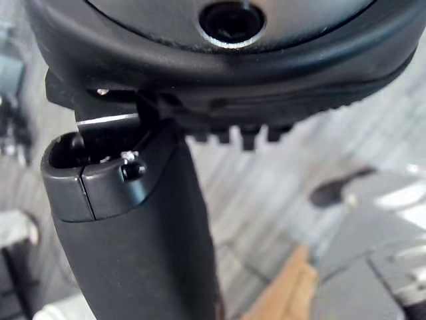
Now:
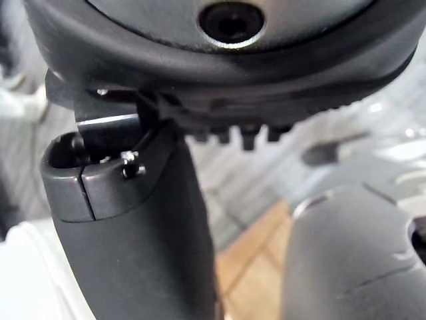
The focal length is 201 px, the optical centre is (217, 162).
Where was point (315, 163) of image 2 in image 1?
[324, 204]
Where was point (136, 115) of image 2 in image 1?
on the gripper
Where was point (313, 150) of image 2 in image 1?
[319, 190]
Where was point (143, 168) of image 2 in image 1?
on the gripper
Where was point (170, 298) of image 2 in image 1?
on the gripper
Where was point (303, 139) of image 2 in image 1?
[308, 181]
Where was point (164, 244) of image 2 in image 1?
on the gripper
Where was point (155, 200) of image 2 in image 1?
on the gripper
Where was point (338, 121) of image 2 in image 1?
[337, 160]
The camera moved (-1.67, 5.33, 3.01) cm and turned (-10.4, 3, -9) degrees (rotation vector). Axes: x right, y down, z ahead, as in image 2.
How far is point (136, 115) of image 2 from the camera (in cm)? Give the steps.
In image 1: it moves with the camera, so can't triangulate
Depth: about 5.6 cm
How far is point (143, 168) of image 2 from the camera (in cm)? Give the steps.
In image 1: it moves with the camera, so can't triangulate
Depth: about 5.5 cm
